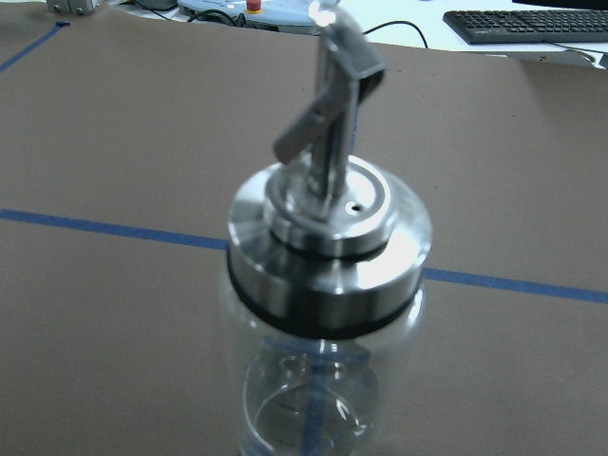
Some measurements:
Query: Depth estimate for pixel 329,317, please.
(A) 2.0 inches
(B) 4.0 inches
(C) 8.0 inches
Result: B
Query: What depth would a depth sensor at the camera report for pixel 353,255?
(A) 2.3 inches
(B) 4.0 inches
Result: B
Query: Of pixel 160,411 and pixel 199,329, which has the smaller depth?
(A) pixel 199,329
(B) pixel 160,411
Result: B
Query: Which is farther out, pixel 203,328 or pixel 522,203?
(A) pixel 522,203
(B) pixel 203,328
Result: A
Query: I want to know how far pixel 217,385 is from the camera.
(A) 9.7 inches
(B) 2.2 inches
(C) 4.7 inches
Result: A
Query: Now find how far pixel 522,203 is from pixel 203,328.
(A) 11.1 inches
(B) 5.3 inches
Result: A
